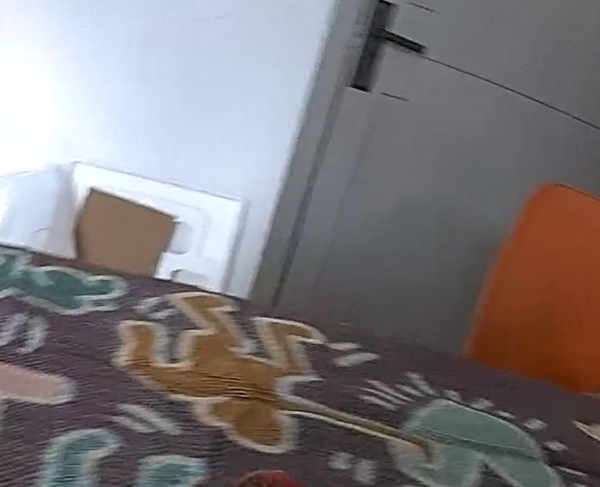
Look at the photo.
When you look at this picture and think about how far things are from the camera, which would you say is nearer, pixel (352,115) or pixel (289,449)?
pixel (289,449)
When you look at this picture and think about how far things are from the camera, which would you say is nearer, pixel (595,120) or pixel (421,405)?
pixel (421,405)
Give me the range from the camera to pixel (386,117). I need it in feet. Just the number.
5.4
